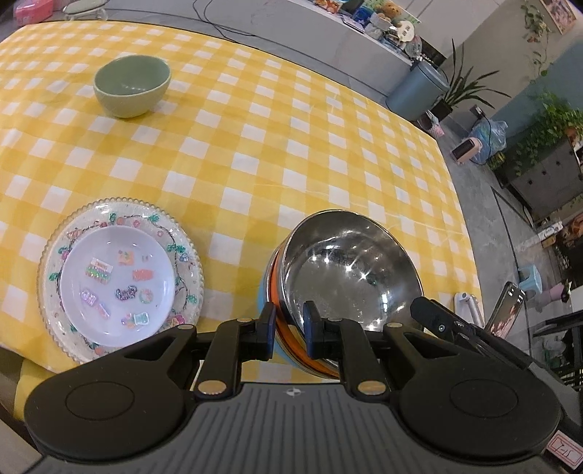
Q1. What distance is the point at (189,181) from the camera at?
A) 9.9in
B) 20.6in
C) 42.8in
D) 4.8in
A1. A

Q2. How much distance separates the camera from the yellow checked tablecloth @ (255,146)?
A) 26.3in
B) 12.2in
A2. B

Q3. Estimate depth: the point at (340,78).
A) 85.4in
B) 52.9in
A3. B

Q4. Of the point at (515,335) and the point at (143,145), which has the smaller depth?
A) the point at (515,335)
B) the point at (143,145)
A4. B

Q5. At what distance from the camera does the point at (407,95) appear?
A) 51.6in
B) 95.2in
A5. A

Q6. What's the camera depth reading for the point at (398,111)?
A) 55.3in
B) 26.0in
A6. A

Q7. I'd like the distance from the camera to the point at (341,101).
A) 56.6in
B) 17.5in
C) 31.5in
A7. B

